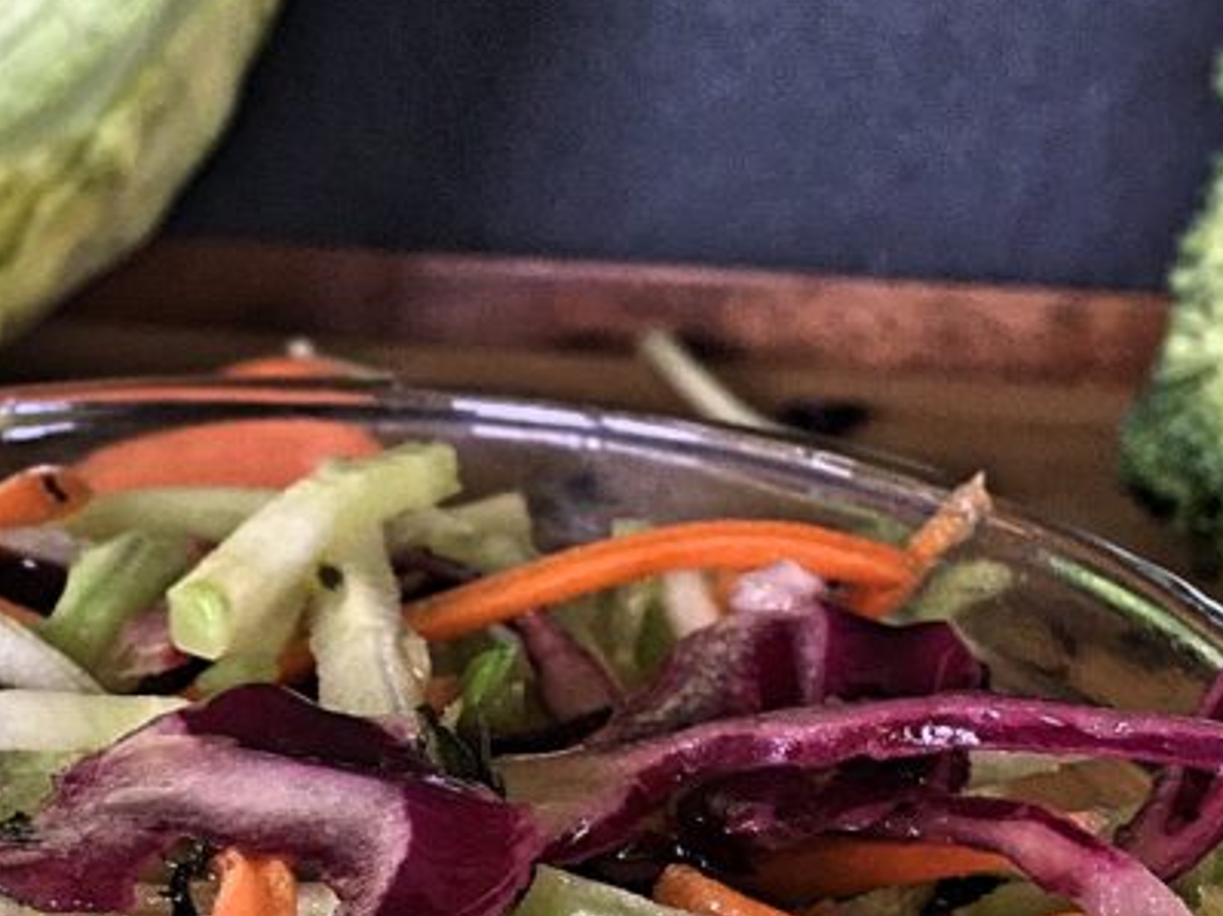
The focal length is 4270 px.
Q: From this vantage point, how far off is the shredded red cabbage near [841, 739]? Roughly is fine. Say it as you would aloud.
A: Thirty-one centimetres.
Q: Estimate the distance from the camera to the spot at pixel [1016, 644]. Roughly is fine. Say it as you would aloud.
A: Thirty-six centimetres.
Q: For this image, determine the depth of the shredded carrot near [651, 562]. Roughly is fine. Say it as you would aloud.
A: Thirty-four centimetres.
